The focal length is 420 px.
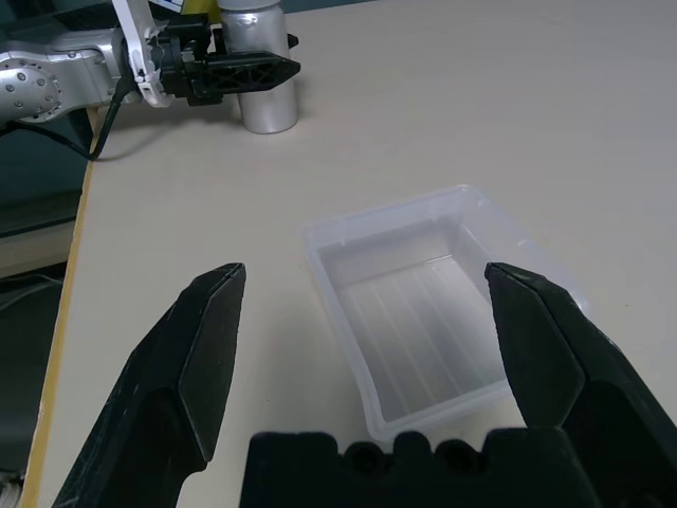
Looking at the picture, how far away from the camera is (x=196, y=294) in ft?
0.319

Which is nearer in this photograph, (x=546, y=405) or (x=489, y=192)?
(x=546, y=405)

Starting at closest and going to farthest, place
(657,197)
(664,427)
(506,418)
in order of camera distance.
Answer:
1. (664,427)
2. (506,418)
3. (657,197)

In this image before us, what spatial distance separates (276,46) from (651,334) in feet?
1.032

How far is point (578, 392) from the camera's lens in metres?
0.078

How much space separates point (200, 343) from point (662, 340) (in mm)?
220

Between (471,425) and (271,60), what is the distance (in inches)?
11.10

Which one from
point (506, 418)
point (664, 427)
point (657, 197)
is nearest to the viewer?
point (664, 427)

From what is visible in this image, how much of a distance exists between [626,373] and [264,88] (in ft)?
1.037

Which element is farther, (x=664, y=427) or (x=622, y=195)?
(x=622, y=195)

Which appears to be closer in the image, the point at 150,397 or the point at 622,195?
the point at 150,397

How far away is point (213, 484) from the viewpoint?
173 millimetres

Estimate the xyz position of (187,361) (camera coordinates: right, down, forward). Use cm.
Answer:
(-2.7, 2.1, 7.9)

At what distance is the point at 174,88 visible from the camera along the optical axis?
31.9cm

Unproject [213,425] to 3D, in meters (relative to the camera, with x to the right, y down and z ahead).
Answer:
(-0.025, 0.037, 0.089)

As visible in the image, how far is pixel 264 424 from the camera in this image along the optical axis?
188 mm

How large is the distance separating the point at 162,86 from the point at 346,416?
10.92 inches

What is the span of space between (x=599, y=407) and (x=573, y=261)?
0.188 m

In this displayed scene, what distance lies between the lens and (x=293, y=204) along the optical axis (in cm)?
30.1

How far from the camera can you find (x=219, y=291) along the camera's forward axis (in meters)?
0.100

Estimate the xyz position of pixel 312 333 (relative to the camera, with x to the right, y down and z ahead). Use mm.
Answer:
(-10, 43, 223)

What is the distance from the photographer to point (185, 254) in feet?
0.876

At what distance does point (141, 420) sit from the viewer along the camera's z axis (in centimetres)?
6.9
